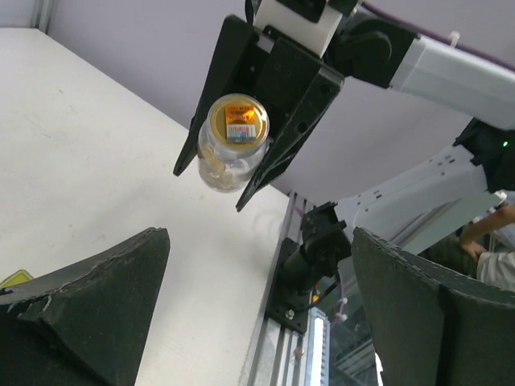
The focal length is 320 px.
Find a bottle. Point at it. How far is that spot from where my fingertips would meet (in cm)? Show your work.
Where the fingertips would meet: at (258, 234), depth ~ 14.9 cm
Bottle: at (233, 134), depth ~ 19.7 cm
Ahead = object depth - fingertip depth = 19.7 - 14.9 = 4.8 cm
Right of the fingertips ~ -1.5 cm
Down from the fingertips ~ -5.6 cm
Distance = sqrt(ahead**2 + right**2 + down**2) = sqrt(4.8**2 + (-1.5)**2 + (-5.6)**2) = 7.5 cm
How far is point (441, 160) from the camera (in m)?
0.43
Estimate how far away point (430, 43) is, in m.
0.31
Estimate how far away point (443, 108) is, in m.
0.66
